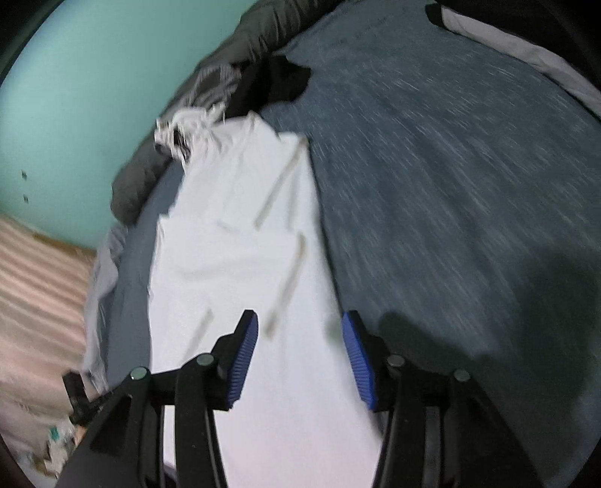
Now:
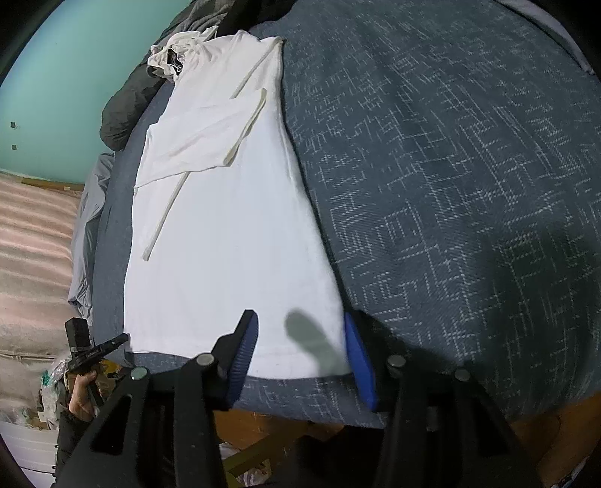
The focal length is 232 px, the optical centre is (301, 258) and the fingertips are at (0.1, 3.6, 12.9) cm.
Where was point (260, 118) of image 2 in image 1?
[302, 285]
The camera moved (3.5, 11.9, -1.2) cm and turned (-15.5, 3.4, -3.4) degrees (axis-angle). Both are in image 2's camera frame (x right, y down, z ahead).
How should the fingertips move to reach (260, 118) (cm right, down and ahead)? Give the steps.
Match in image 1: (302, 285)
Lens distortion: too large to triangulate
Depth ≈ 21.3 cm
Right of the camera ≈ -4.4 cm
Down from the camera ≈ -15.0 cm
Offset = (right, down, depth) - fingertips = (-4.4, -15.0, 21.3) - (0.1, 3.6, 12.9) = (-4.5, -18.6, 8.4) cm
Is that point where the fingertips would close? no
